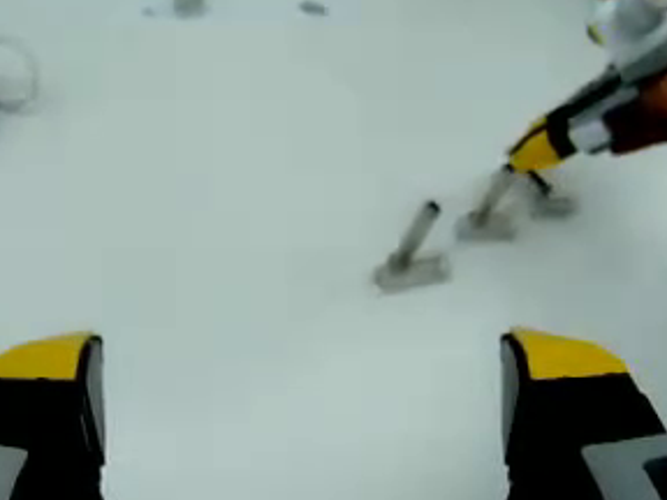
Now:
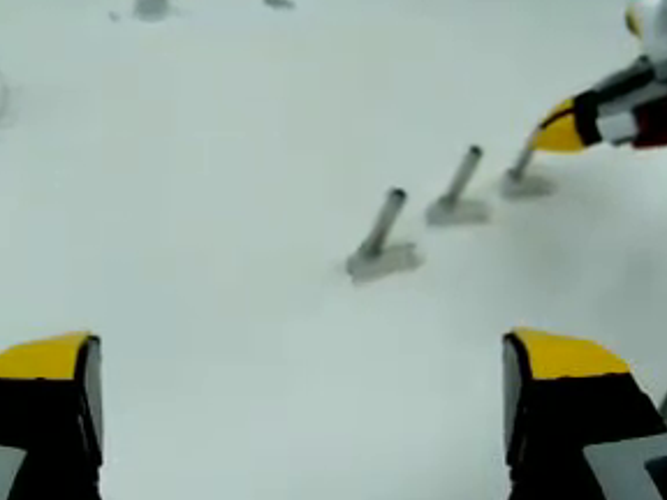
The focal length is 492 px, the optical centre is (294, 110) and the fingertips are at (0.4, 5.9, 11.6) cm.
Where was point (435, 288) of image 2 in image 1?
[460, 302]
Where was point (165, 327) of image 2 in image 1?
[180, 327]
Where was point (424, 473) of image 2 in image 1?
[435, 482]
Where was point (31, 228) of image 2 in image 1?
[52, 217]
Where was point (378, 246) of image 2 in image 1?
[407, 258]
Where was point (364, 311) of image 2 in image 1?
[387, 322]
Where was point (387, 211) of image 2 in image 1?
[420, 224]
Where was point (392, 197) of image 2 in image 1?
[426, 210]
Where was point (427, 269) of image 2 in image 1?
[454, 283]
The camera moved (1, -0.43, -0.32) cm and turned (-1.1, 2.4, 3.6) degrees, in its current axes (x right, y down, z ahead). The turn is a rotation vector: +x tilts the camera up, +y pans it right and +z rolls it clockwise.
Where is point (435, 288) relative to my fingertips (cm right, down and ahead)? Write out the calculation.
Same point in image 1: (460, 302)
Lens distortion: too large to triangulate
Estimated depth ~ 30.6 cm
Right of the camera ~ 9.4 cm
Down from the camera ~ 12.0 cm
Offset = (right, down, depth) - fingertips = (9.4, 12.0, 30.6) - (0.4, 5.9, 11.6) = (9.0, 6.1, 19.0) cm
Between the fingers? no
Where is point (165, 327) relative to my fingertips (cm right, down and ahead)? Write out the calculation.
Same point in image 1: (180, 327)
Lens distortion: too large to triangulate
Estimated depth ~ 25.0 cm
Right of the camera ~ -7.2 cm
Down from the camera ~ 12.2 cm
Offset = (right, down, depth) - fingertips = (-7.2, 12.2, 25.0) - (0.4, 5.9, 11.6) = (-7.6, 6.3, 13.4) cm
Between the fingers? no
